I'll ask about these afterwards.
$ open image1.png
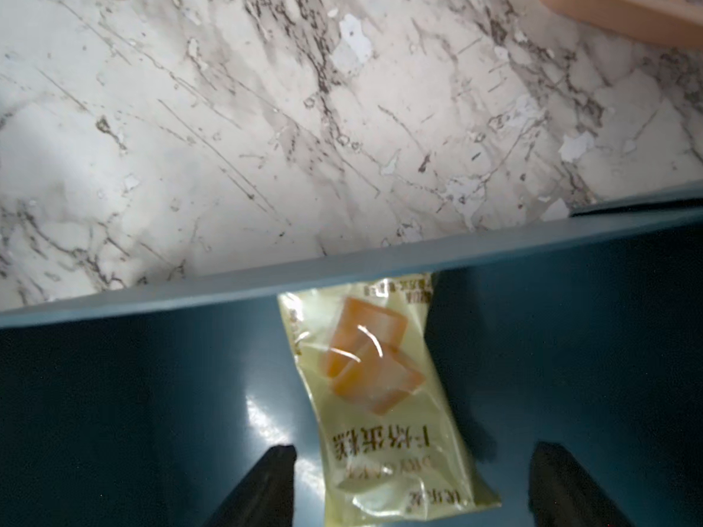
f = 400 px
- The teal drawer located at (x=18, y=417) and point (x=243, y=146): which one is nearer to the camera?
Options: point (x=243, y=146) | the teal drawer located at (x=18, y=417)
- the teal drawer located at (x=18, y=417)
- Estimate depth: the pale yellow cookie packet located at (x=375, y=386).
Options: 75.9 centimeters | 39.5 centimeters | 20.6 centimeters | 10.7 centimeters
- 10.7 centimeters
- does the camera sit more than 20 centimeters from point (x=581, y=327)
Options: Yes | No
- No
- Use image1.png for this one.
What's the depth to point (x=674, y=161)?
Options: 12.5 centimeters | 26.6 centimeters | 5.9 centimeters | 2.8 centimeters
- 12.5 centimeters
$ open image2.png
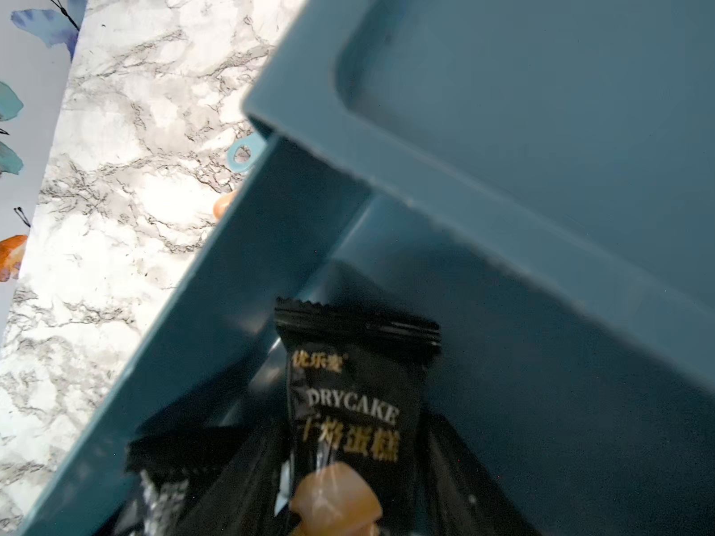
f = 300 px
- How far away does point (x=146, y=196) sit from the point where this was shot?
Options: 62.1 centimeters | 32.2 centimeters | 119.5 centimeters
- 32.2 centimeters
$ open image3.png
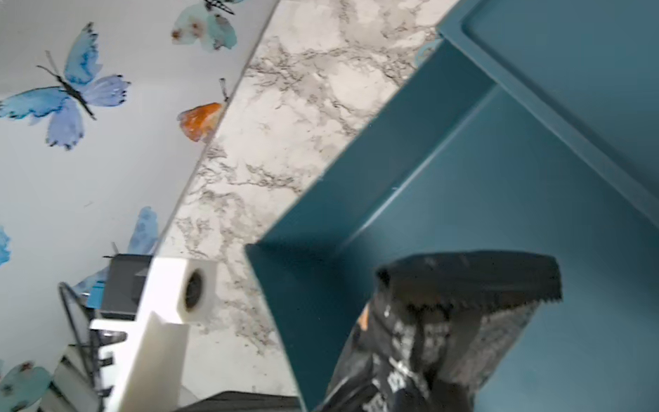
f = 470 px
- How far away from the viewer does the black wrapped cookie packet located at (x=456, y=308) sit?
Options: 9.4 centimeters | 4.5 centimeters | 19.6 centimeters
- 9.4 centimeters
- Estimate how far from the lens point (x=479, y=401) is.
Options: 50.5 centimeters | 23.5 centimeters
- 23.5 centimeters
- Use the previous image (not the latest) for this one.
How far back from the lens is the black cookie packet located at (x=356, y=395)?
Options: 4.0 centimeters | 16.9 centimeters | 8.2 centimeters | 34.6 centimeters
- 8.2 centimeters
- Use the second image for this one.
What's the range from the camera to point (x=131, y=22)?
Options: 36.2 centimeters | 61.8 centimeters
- 36.2 centimeters
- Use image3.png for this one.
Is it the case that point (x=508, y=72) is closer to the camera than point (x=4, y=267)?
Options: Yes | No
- Yes
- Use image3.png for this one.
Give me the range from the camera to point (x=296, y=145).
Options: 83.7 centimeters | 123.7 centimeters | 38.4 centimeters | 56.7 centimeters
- 56.7 centimeters
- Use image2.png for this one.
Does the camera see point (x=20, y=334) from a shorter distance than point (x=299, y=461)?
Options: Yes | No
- No
